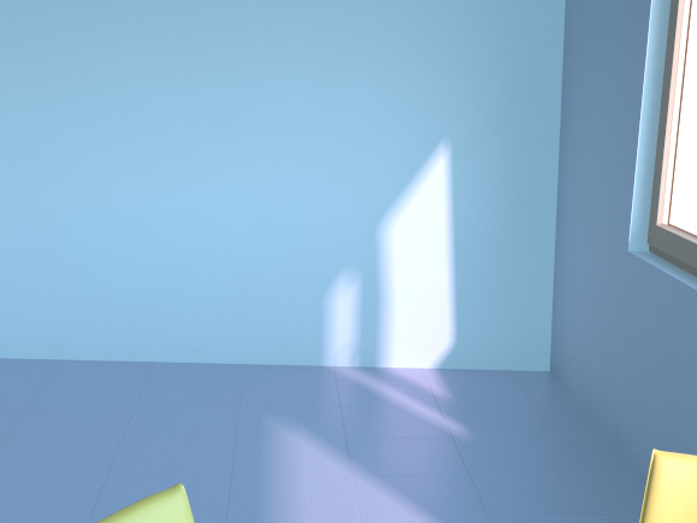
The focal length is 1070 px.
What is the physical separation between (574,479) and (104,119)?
2426mm

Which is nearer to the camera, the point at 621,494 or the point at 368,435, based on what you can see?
the point at 621,494

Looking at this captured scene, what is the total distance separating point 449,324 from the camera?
15.3 ft

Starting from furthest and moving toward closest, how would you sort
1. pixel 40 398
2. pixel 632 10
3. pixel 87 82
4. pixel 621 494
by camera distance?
pixel 87 82 > pixel 40 398 > pixel 632 10 > pixel 621 494

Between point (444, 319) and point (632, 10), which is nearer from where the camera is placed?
point (632, 10)

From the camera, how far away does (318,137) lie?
4590 millimetres

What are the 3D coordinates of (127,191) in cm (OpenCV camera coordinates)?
(-92, -29, 456)

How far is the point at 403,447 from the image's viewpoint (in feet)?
12.2

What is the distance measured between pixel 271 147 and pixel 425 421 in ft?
4.49

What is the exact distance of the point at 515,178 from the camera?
466 centimetres

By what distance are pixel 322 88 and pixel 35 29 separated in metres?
1.17

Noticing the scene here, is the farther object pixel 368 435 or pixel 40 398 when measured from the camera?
pixel 40 398

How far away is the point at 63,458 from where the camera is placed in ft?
11.7

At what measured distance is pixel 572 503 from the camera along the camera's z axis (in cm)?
328

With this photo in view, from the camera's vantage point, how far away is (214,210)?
15.0ft

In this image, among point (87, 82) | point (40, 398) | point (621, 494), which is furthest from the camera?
point (87, 82)

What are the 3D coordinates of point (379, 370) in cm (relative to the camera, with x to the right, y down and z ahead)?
(14, 48, 465)

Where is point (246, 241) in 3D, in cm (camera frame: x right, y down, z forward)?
(-43, -8, 460)

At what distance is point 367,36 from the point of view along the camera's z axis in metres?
4.58

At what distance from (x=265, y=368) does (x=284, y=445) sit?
37.3 inches

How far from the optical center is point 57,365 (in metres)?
4.60

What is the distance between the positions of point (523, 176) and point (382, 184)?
0.62 metres

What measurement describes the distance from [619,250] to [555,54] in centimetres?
121
